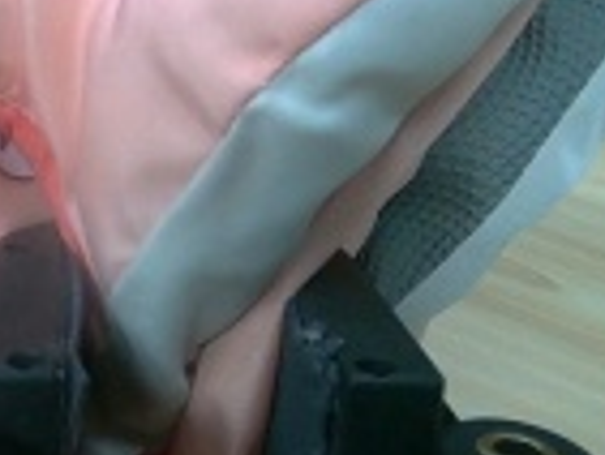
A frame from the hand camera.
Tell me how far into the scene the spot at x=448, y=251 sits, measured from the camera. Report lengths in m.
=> 0.12 metres
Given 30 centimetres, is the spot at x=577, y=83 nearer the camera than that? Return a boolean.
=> true
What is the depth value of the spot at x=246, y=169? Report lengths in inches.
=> 3 inches
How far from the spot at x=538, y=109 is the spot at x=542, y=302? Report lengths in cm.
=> 20 centimetres
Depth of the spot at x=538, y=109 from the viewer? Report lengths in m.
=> 0.13 metres
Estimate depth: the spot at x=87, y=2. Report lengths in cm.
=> 9 centimetres
